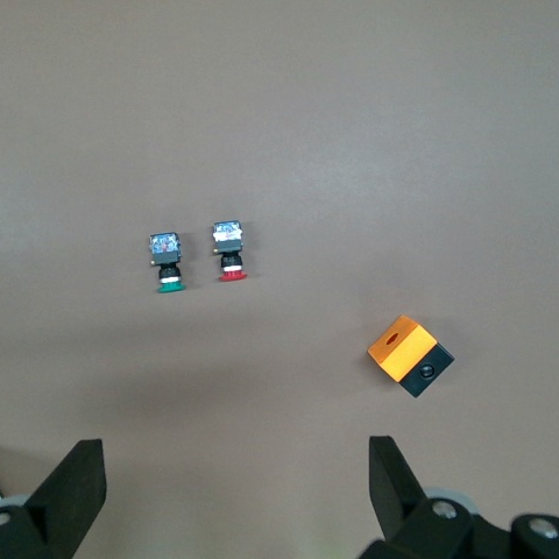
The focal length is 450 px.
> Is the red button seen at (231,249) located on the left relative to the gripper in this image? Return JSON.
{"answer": true}
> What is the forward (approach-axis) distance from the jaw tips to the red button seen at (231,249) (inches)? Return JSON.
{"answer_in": 17.5}
